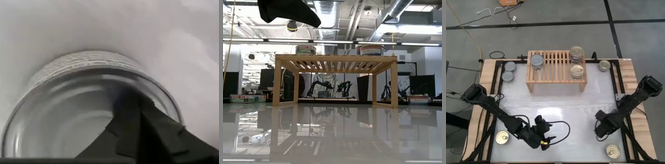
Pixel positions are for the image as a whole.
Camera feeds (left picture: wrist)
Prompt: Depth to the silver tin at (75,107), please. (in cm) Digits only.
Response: 11.5

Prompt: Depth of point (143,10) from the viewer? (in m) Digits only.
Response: 0.121

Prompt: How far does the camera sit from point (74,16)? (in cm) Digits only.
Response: 11.8

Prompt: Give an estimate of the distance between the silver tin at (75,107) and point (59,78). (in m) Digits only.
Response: 0.018

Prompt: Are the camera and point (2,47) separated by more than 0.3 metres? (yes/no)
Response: No.

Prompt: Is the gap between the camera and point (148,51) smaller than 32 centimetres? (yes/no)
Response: Yes.

